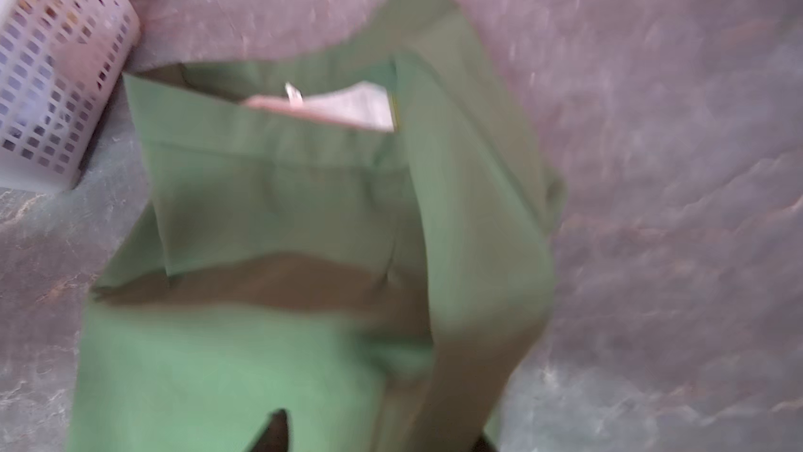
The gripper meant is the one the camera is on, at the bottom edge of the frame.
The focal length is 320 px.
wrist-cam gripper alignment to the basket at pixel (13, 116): left: 0.276 metres, then up: 0.062 metres
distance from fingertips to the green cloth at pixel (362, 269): 0.094 metres
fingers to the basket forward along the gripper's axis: 0.200 metres
